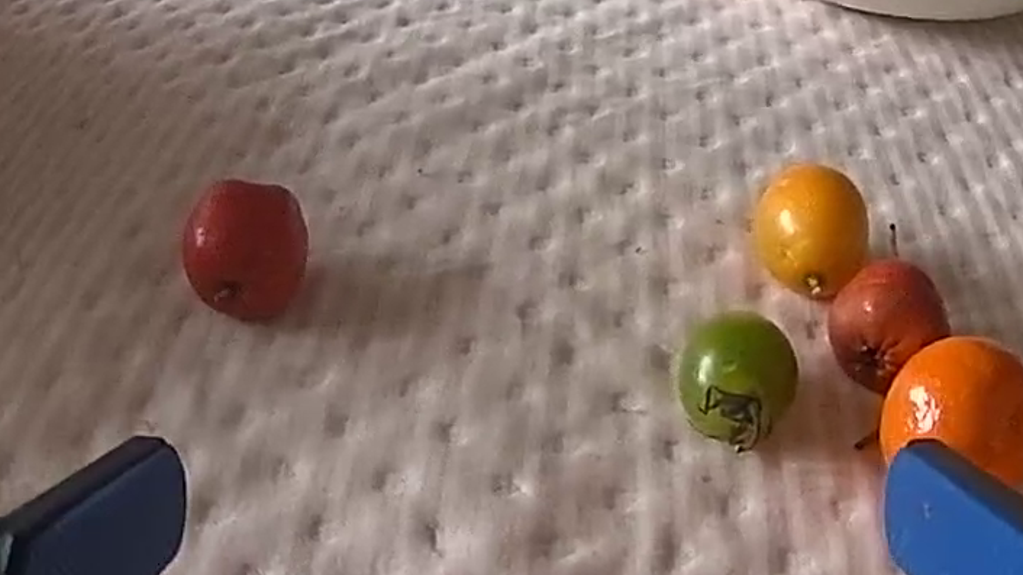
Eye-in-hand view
[request] How wide does the hand have to open to take the red fruit located at column 247, row 233?
[A] 5.6 centimetres
[B] 3.2 centimetres
[reply] [B]
[request] Of the small orange located at column 962, row 390 and the red fruit located at column 247, row 233, which sits deeper in the scene?
[A] the small orange
[B] the red fruit
[reply] [B]
[request] From the small orange located at column 962, row 390, how far is the red fruit located at column 247, row 233?
[A] 27.6 centimetres
[B] 17.2 centimetres
[C] 44.5 centimetres
[D] 71.5 centimetres
[reply] [B]
